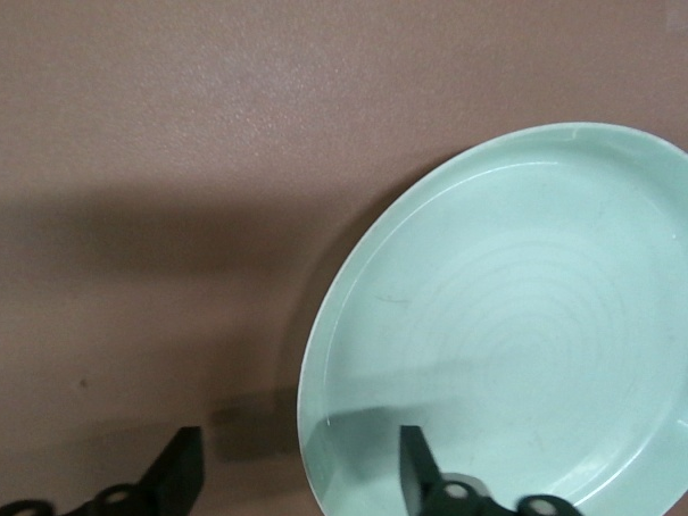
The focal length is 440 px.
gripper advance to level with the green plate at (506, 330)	0.5 cm
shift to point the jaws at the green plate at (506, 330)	right by 7.8 cm; up by 4.2 cm
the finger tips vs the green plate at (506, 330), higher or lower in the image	lower
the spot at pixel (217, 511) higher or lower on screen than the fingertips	lower
